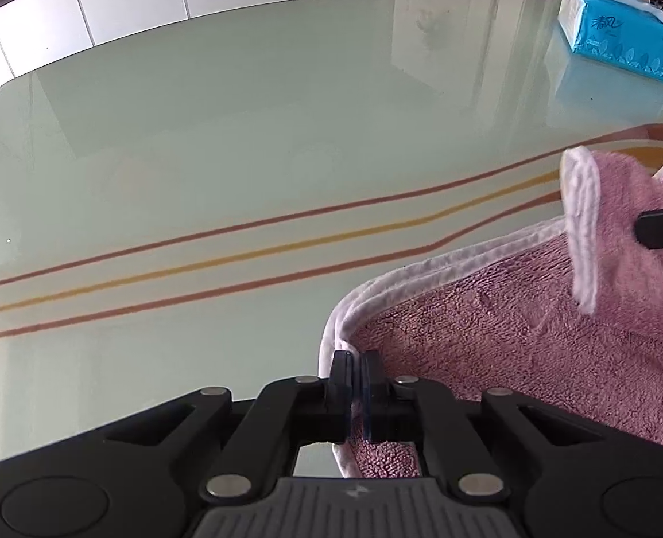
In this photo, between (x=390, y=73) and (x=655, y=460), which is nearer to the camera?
(x=655, y=460)

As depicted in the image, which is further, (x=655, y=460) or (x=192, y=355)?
(x=192, y=355)

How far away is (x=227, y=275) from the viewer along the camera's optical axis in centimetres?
21.5

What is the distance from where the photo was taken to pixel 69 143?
289 millimetres

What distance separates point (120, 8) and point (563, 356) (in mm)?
1625

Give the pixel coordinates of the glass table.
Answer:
(238,138)

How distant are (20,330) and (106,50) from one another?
33.2 cm

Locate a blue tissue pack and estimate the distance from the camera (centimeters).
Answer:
[623,29], 29.6 centimeters

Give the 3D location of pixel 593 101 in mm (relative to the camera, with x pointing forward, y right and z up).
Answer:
(297, 222, 144)

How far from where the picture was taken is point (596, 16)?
0.980 ft

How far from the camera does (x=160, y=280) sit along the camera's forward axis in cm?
21.4

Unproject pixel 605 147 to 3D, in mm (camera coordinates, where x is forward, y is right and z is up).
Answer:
(264, 203, 90)

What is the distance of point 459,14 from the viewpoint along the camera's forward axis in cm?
38.3

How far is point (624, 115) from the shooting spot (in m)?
0.288

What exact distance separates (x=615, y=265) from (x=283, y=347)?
0.520ft

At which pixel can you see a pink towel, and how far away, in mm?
(554, 322), 182 mm

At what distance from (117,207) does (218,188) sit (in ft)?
0.223

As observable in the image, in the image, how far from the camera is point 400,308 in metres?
0.181

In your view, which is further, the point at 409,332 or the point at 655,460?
the point at 409,332

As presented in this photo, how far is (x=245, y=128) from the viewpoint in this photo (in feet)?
0.921
